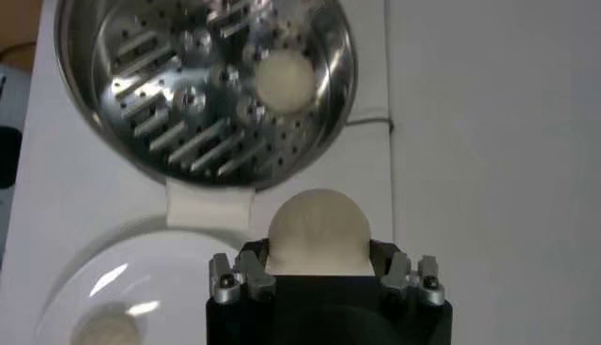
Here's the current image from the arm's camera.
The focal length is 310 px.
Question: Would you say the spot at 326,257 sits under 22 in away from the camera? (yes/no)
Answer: yes

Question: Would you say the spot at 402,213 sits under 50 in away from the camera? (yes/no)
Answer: yes

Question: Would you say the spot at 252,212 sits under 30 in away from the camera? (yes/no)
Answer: yes

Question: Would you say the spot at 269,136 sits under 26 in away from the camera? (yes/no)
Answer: yes

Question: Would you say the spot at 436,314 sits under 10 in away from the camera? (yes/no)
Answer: yes

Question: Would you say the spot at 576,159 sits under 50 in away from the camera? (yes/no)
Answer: yes

